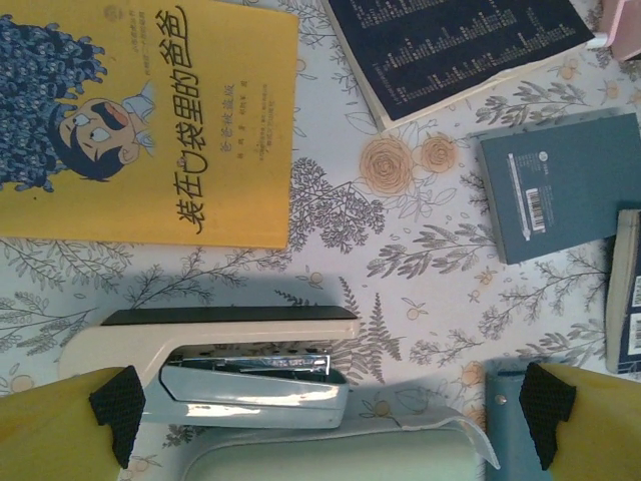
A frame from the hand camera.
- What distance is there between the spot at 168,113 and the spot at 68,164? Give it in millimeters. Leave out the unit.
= 60
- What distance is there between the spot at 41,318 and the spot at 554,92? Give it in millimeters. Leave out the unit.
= 390
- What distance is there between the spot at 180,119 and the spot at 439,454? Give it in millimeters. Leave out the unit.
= 244
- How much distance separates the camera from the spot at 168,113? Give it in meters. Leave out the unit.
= 0.221
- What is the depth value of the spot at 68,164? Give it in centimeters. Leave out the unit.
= 20.9
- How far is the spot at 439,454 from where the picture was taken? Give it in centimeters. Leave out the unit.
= 22.5
